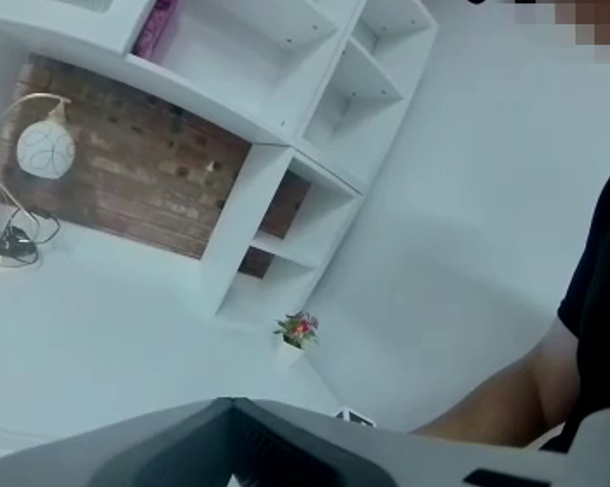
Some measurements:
which nearer the spot at (x=429, y=246) vs the spot at (x=151, y=349) = the spot at (x=151, y=349)
round lamp position in the image = (x=33, y=156)
